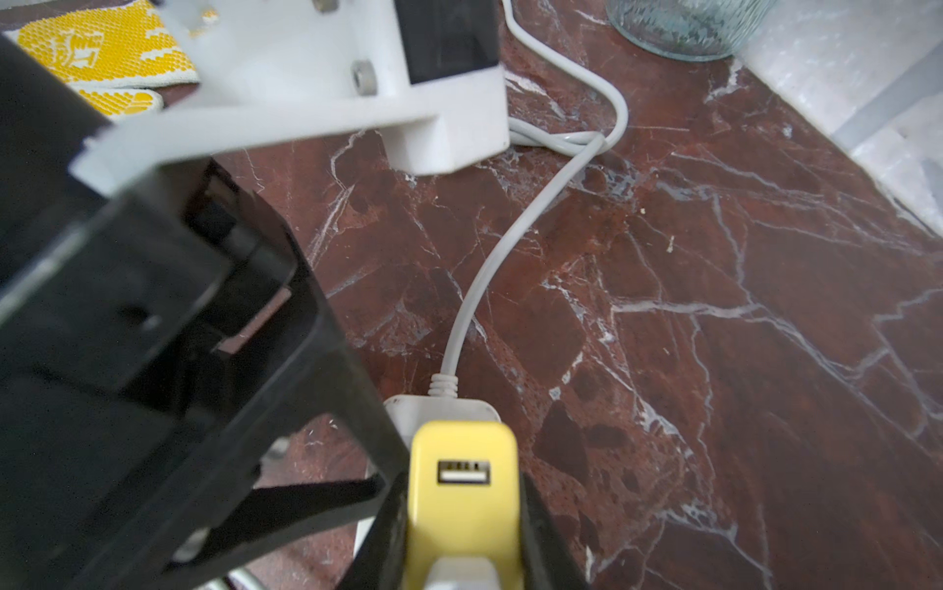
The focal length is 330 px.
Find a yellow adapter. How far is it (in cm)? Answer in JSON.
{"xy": [463, 509], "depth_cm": 7.4}
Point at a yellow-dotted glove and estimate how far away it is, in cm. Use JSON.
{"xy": [106, 50], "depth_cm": 25.1}
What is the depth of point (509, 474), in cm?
7.7
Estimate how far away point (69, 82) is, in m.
0.234
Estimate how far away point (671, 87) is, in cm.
25.3
